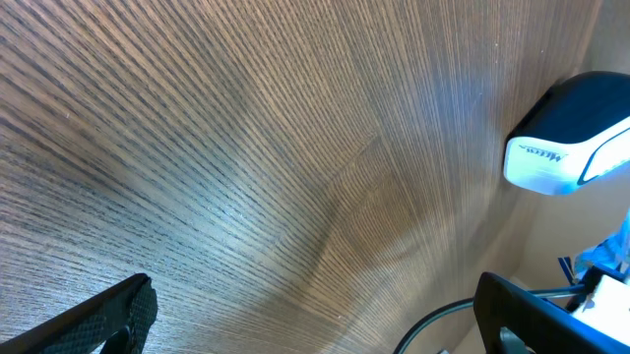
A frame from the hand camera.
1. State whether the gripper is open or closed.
The gripper is open.
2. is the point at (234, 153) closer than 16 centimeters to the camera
Yep
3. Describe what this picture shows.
A wood-grain surface is seen between two dark gripper fingers, with a black and white device, a dark cable and a bit of blue material along the right side.
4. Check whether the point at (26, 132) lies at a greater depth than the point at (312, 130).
Nope
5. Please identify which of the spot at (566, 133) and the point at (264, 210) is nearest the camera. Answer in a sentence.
Between the spot at (566, 133) and the point at (264, 210), the one that comes first in depth is the point at (264, 210).
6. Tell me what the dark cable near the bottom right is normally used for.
Carrying power or data
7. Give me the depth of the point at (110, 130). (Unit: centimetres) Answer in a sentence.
In this image, the depth of the point at (110, 130) is roughly 9.2 centimeters.
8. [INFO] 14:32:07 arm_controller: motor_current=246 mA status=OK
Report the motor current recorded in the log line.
246 mA
